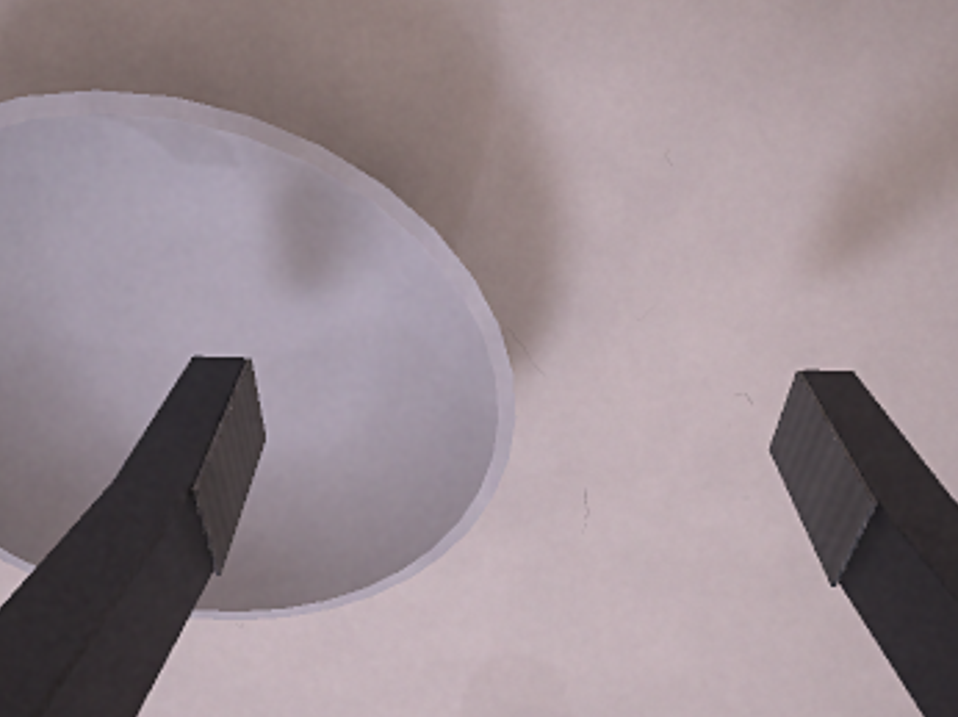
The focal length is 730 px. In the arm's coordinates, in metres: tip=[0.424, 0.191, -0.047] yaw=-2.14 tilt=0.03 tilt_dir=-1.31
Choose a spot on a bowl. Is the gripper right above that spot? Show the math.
Bowl: at (139, 264)
Going straight down, the gripper lands at: (510, 306)
Offset right in the picture ≈ -0.070 m
Offset up in the picture ≈ 0.011 m
Picture right, in the arm's axes = (cos(yaw), sin(yaw)) = (cos(-2.14), sin(-2.14)) = (-0.539, -0.842)
Picture up, in the arm's axes = (-sin(yaw), cos(yaw)) = (0.842, -0.539)
Move = offset right · picture right + offset up · picture up = -0.070 · (-0.539, -0.842) + 0.011 · (0.842, -0.539) = (0.047, 0.053) m
Goal = tip + move = (0.424, 0.191) + (0.047, 0.053) = (0.471, 0.244) m
Distance to move = √(0.047² + 0.053²) = 0.071 m
Lined up (within 0.02 m)? 0.071 ≥ 0.02, so no
